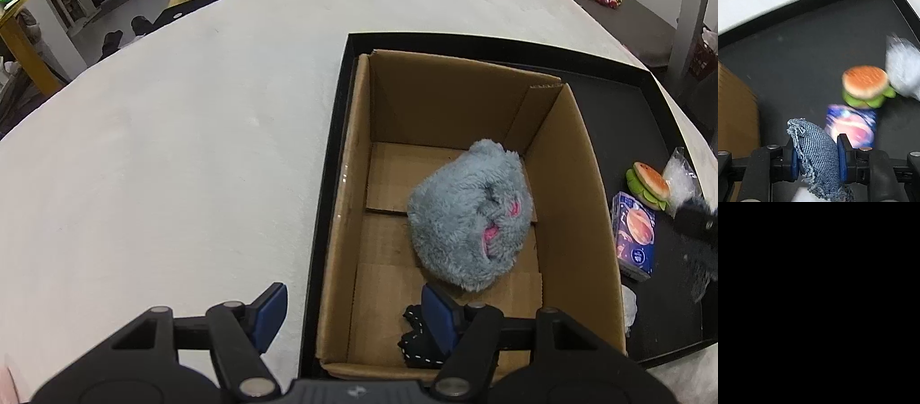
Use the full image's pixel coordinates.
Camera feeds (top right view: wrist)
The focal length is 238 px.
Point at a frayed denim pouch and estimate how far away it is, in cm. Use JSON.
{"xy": [819, 156], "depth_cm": 11.2}
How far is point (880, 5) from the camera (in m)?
0.317
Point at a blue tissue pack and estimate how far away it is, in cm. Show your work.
Position in the image: (853, 124)
Endpoints: (825, 122), (874, 131)
Size in the image = √((874 − 825)² + (131 − 122)²) = 50 px
Physical size ≈ 4.8 cm
Depth = focal length × physical size / size in the image = 238 × 4.8 / 50 = 22.8 cm
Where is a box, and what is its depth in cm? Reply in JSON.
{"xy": [733, 99], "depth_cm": 21.5}
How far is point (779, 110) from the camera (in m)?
0.275
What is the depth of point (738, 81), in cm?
23.5
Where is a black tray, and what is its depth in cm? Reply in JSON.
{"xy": [801, 58], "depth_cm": 30.7}
